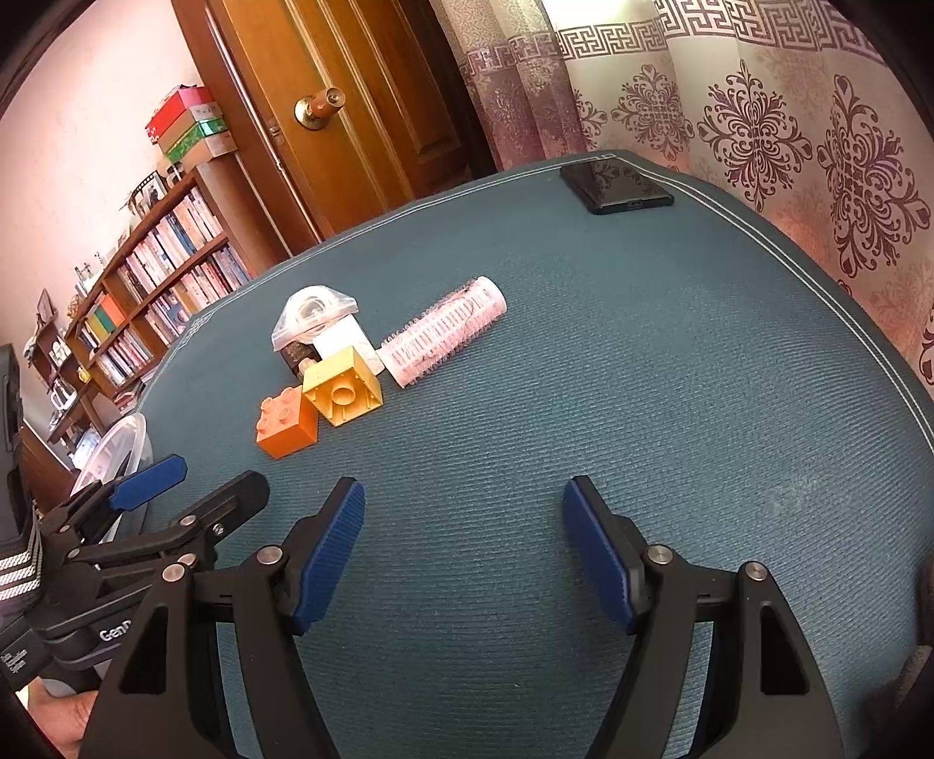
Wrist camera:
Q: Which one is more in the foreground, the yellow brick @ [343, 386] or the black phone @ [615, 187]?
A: The yellow brick sits closer.
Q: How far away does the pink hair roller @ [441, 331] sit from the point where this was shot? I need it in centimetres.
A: 17.6 centimetres or so.
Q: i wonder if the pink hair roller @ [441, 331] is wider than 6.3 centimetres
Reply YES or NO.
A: NO
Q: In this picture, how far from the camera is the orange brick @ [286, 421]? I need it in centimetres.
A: 17.5 centimetres from the camera.
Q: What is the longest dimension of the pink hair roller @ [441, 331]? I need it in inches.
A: 2.7 inches or so.
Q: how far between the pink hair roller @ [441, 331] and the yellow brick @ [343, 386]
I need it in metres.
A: The distance is about 0.056 metres.
